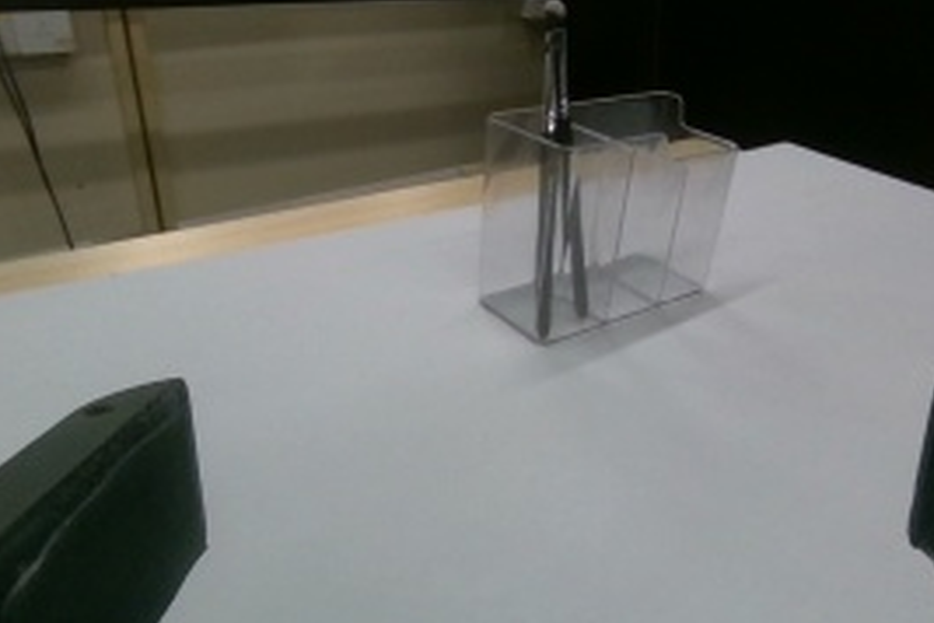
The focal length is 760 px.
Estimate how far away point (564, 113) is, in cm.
37.4
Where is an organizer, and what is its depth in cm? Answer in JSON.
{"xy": [606, 208], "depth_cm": 35.5}
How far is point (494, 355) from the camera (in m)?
0.369
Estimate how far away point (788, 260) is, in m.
0.483
